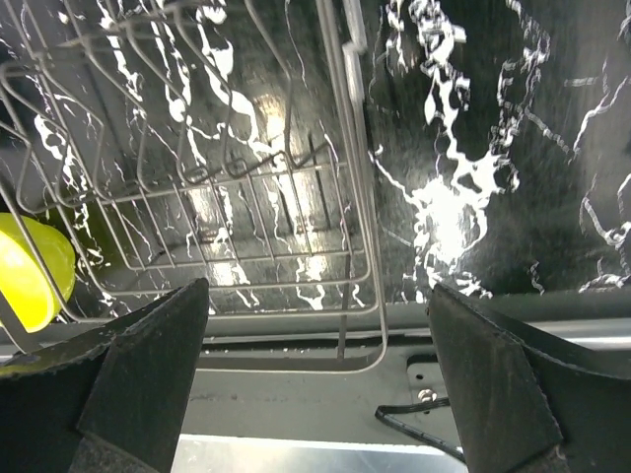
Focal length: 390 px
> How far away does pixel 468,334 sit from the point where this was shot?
0.108 m
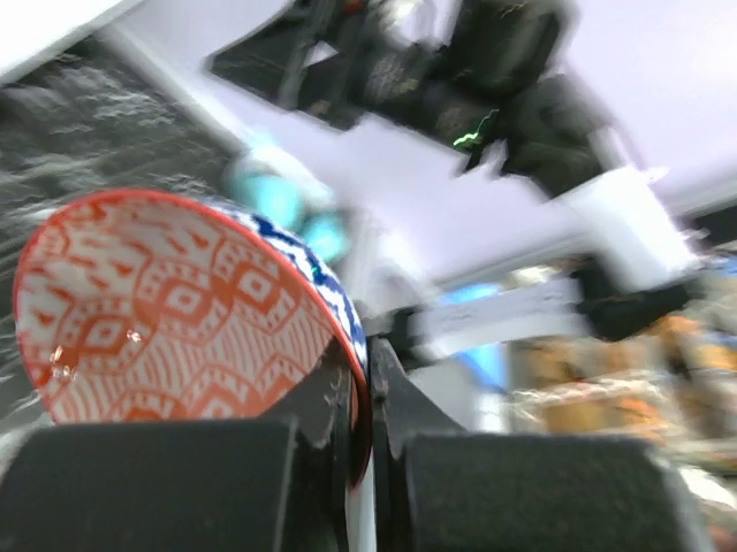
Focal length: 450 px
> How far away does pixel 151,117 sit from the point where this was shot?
0.547 m
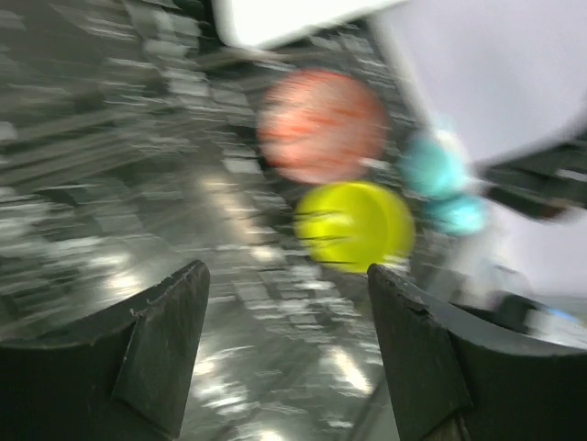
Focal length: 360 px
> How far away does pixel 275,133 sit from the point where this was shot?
0.391 m
